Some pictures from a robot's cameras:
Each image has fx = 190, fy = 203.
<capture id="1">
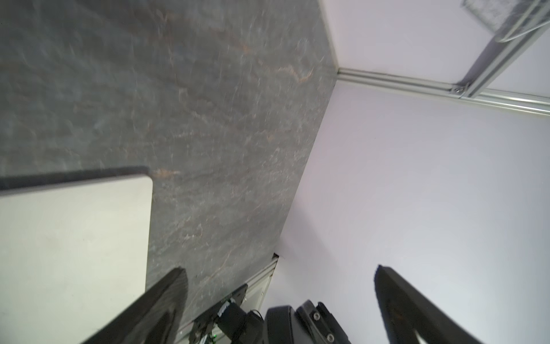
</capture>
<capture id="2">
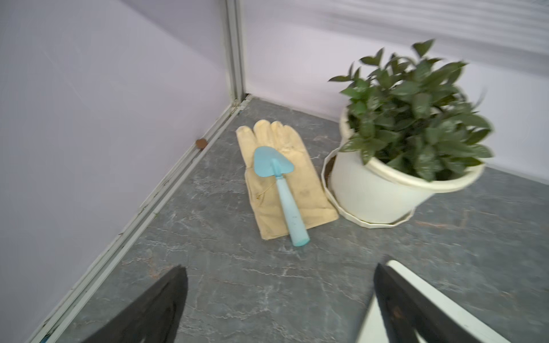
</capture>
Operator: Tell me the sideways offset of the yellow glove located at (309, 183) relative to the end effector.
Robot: 5.9 centimetres to the right
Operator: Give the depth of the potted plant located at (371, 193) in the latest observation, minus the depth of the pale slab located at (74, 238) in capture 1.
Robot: 6.7 centimetres
